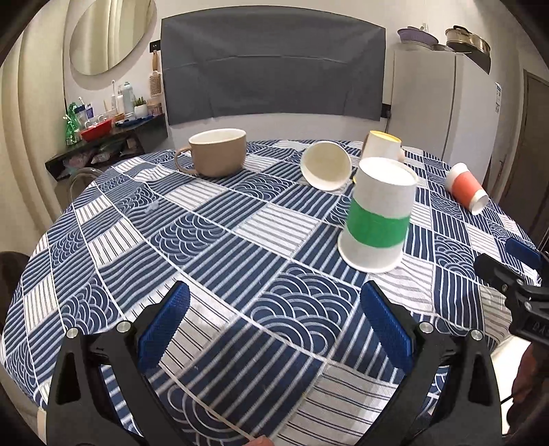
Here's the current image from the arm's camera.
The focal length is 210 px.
<question>What's the 3D distance the point at (135, 180) to the point at (290, 155)? No need to be exact.</question>
<answer>Approximately 33 centimetres</answer>
<question>Distance, the point at (124, 213) to the point at (388, 308)? No need to be exact.</question>
<answer>Approximately 34 centimetres</answer>
<question>Report the depth value at the point at (124, 213). No need to be exact.</question>
<answer>Approximately 26 centimetres</answer>
<question>What is the depth value of the point at (290, 155)? No need to be exact.</question>
<answer>Approximately 44 centimetres</answer>
